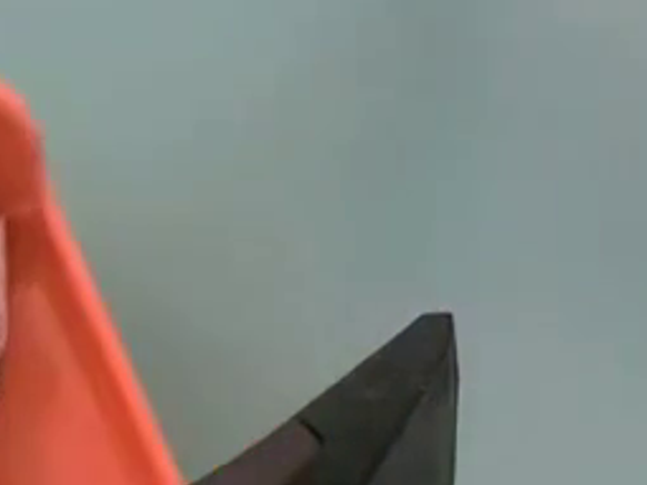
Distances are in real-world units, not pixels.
est. distance the spot at (77,458) to the spot at (473,471): 12.7 cm.
the spot at (473,471) depth from viewpoint: 28.9 cm.
closest to lens, the spot at (351,448) or the spot at (323,158): The spot at (351,448).
depth to the spot at (569,384): 30.3 cm.
Euclidean distance the spot at (569,384) to the spot at (57,140): 20.4 cm.
the spot at (77,458) camera distance: 27.5 cm.
distance from camera to the spot at (57,140): 31.2 cm.
